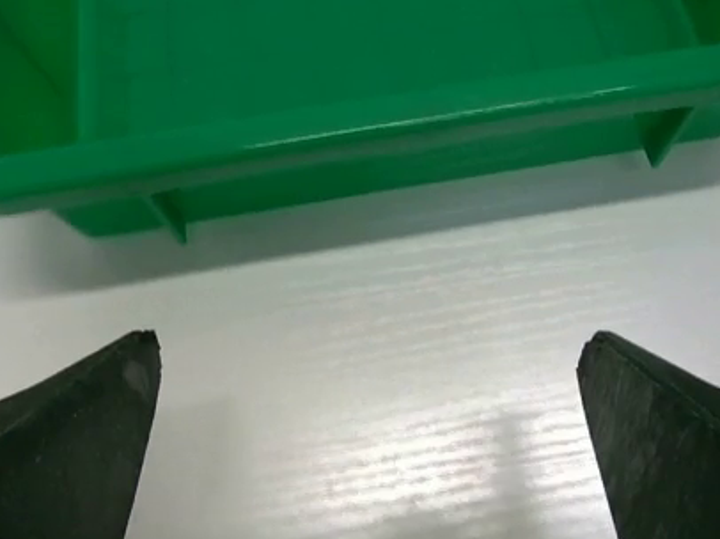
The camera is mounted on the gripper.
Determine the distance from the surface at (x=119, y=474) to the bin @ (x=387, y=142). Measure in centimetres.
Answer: 9.5 cm
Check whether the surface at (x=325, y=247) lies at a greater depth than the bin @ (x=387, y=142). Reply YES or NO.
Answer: YES
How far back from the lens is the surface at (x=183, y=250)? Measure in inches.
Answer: 8.5 in
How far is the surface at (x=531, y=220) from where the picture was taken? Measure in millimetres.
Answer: 215 mm
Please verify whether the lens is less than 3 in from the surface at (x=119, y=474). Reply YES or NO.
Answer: NO
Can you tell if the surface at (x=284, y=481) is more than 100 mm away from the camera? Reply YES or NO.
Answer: YES
